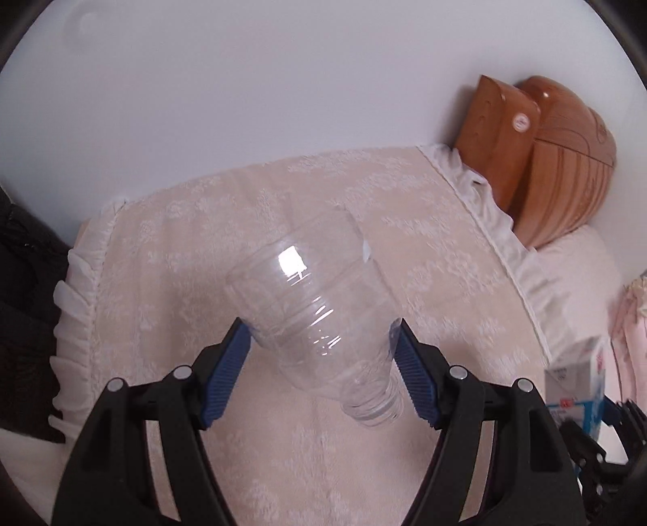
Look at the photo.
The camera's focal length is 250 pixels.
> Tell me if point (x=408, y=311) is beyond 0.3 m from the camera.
no
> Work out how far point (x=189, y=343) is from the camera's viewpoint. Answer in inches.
Somewhere near 8.8 in.
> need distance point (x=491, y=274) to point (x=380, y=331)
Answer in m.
I'd say 0.253 m.
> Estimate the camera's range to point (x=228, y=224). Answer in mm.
Its depth is about 305 mm.
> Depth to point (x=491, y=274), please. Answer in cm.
27.4 cm or so.
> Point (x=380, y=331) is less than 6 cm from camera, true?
no
